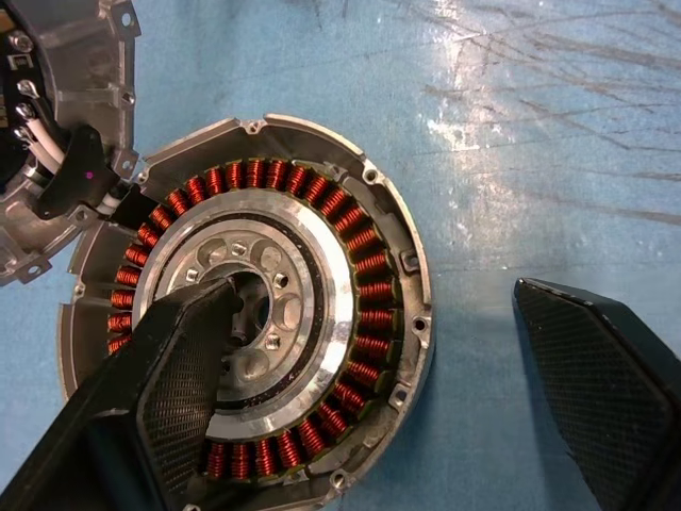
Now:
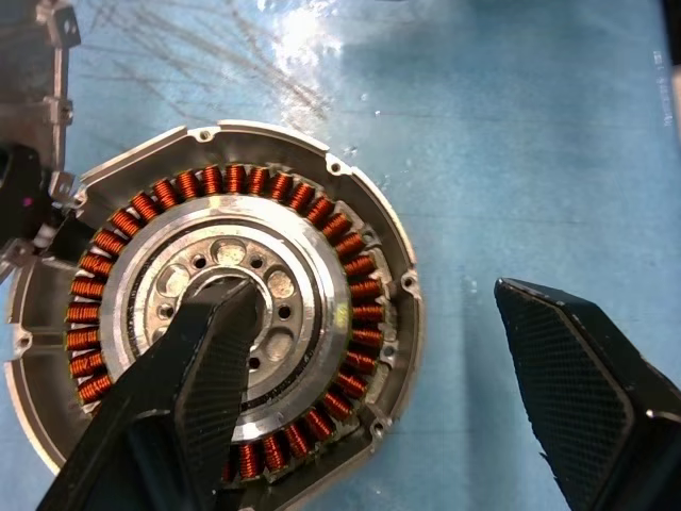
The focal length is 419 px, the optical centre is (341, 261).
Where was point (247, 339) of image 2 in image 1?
on the gripper
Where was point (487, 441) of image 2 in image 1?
out of view
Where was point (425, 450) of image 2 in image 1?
out of view
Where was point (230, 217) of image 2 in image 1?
moved
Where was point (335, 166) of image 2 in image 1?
moved
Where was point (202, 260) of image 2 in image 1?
moved
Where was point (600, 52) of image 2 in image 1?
out of view
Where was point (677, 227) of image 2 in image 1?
out of view
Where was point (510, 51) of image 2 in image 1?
out of view
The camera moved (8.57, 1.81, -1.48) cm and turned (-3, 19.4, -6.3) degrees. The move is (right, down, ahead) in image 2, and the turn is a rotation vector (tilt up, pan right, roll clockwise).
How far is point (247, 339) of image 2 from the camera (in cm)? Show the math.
In image 1: it moves with the camera, so can't triangulate
Estimated depth: about 9.6 cm
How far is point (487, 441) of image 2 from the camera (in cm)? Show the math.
In image 1: out of view, so can't triangulate
Estimated depth: about 13.3 cm
